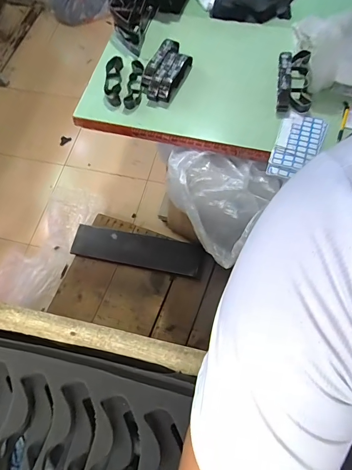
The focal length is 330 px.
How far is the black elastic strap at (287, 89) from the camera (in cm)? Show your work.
Edges: (302, 50), (299, 113)
Real size ≈ 19.5 cm
Size in pixels = sqrt((302 - 299)^2 + (113 - 50)^2) = 63 px
Distance from the camera = focal length * real size / size in pixels = 330 * 19.5 / 63 = 102.1 cm
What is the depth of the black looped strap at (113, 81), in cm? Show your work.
Edges: (115, 56), (112, 106)
Real size ≈ 16.7 cm
Size in pixels = sqrt((115 - 112)^2 + (106 - 56)^2) = 50 px
Distance from the camera = focal length * real size / size in pixels = 330 * 16.7 / 50 = 110.2 cm
